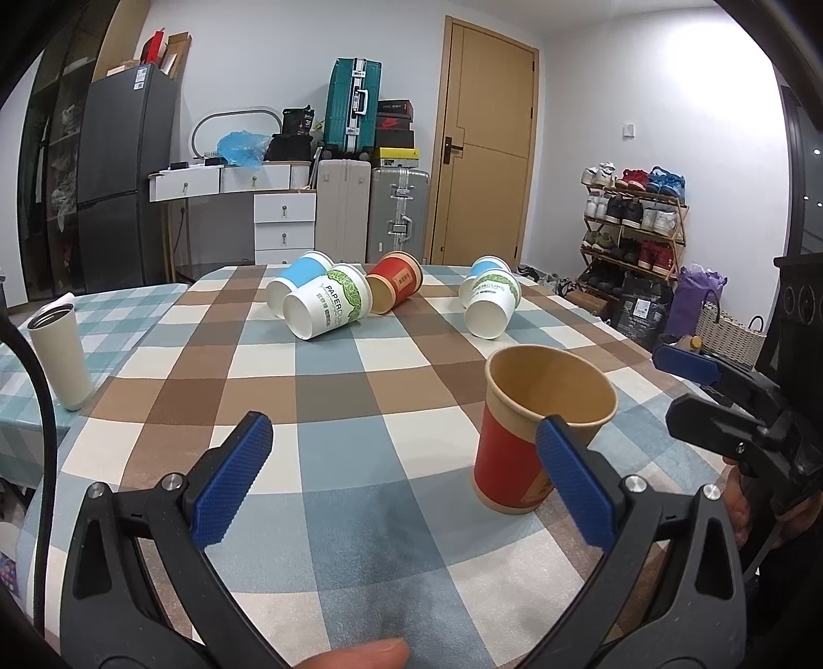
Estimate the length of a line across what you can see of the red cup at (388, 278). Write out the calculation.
True size: about 6.2 cm
Endpoints: (378, 263), (404, 300)
Size in pixels = sqrt((404 - 378)^2 + (300 - 263)^2) = 45 px
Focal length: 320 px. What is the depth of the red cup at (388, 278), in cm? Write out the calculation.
Depth = focal length * true size / size in pixels = 320 * 6.2 / 45 = 44.1 cm
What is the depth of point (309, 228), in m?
1.638
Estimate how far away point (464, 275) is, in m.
0.658
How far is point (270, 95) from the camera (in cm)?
155.8
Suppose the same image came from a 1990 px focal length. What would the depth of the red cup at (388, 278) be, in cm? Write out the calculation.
Depth = focal length * true size / size in pixels = 1990 * 6.2 / 45 = 274.2 cm
